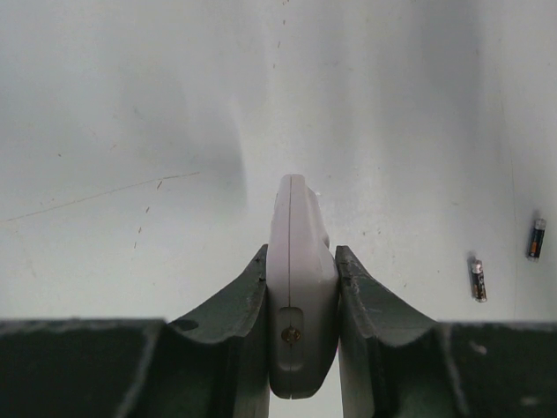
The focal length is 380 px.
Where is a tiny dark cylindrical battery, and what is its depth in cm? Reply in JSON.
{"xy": [539, 226], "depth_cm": 36.7}
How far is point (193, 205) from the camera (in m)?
0.272
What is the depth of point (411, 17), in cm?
29.0
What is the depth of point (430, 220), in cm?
33.4
